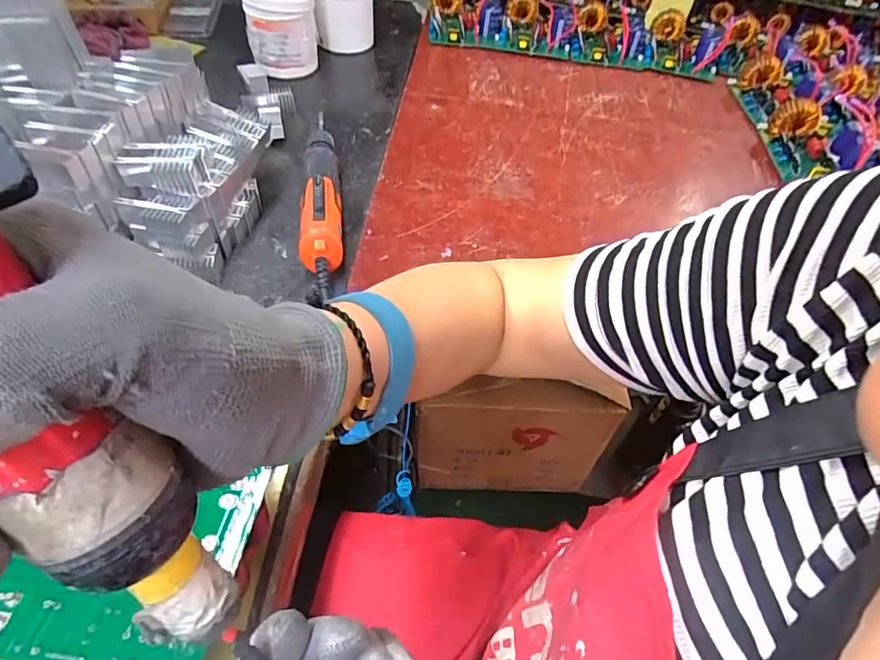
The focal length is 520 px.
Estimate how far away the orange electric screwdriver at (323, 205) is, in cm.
57.2
